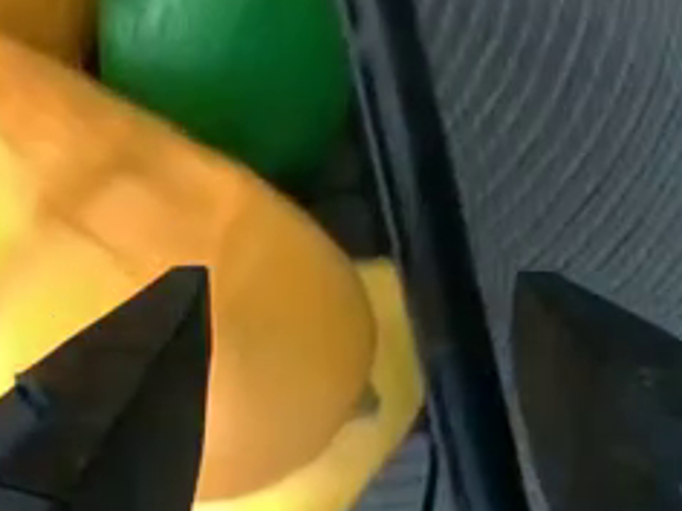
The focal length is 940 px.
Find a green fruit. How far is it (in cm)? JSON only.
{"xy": [223, 56], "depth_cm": 17.4}
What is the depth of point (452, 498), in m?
0.207
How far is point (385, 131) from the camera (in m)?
0.195
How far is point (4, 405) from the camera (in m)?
0.071
